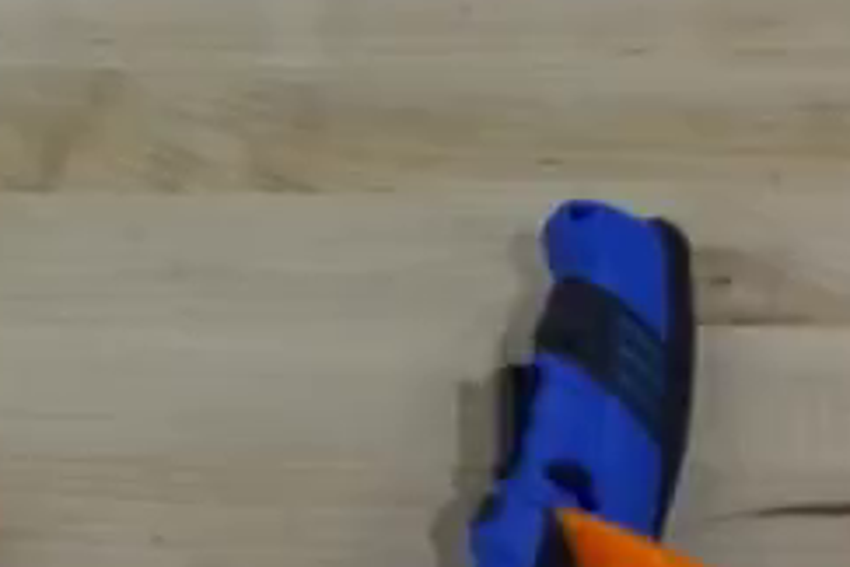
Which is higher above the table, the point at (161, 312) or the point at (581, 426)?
the point at (581, 426)
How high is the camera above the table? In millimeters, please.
approx. 383 millimetres
